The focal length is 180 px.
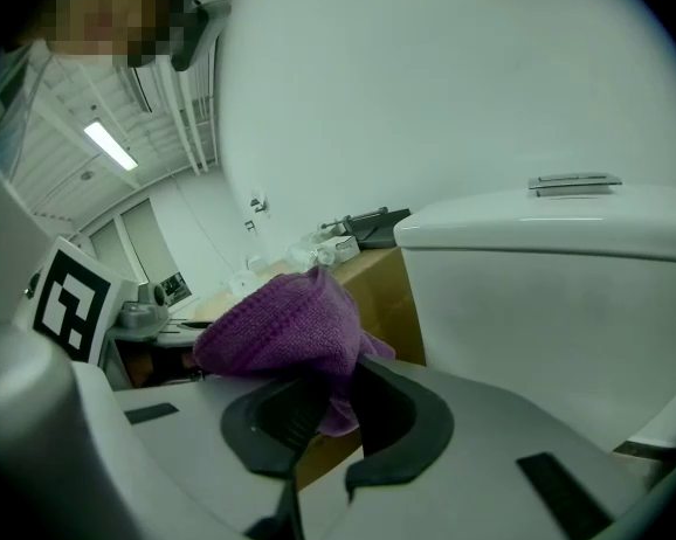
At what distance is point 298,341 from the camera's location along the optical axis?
0.269 ft

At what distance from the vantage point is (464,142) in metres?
0.217

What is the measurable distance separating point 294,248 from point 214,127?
2.406m

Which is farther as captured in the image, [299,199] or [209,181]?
[209,181]

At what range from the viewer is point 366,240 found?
451mm

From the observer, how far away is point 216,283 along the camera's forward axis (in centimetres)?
282.0

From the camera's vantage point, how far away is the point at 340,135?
418 millimetres

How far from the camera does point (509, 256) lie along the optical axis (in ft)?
0.326

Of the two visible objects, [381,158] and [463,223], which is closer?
[463,223]

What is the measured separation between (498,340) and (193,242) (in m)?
3.649

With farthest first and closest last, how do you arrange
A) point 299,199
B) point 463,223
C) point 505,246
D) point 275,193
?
point 275,193
point 299,199
point 463,223
point 505,246

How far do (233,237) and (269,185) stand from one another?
229.8cm

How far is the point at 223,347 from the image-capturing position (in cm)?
7.2

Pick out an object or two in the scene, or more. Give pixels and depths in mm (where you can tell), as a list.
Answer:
- cloth (280,326): 82 mm
- tank (580,286)

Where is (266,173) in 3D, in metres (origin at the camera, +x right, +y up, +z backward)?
(-0.454, 0.601, -0.982)

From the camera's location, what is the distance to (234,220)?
9.189 feet

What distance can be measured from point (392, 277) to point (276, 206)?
3.302 ft

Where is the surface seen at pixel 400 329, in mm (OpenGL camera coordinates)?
(142, -136, -378)
